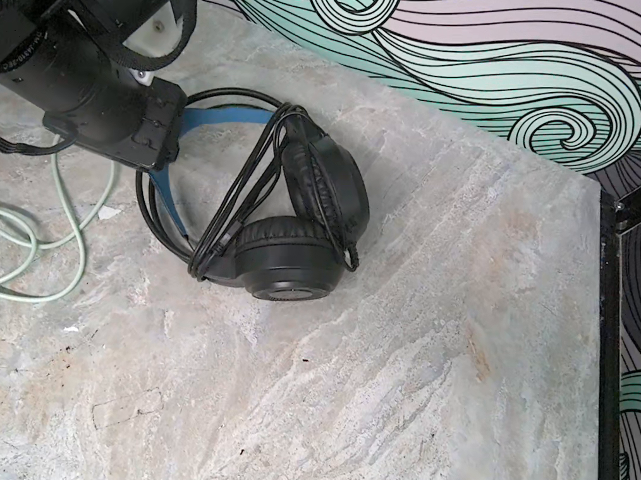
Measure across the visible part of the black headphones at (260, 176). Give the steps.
Physical span ≈ 16.6 cm
Opposite edges: (227, 285), (283, 102)
Apparent span = sqrt((283 - 227)^2 + (285 - 102)^2) = 191 px
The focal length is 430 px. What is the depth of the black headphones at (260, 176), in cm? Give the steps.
Depth = focal length * physical span / apparent span = 430 * 16.6 / 191 = 37.4 cm
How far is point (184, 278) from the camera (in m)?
0.417
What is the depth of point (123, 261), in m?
0.408
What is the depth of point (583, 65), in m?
0.498
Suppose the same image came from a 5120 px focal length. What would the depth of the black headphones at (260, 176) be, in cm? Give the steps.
Depth = focal length * physical span / apparent span = 5120 * 16.6 / 191 = 445.0 cm
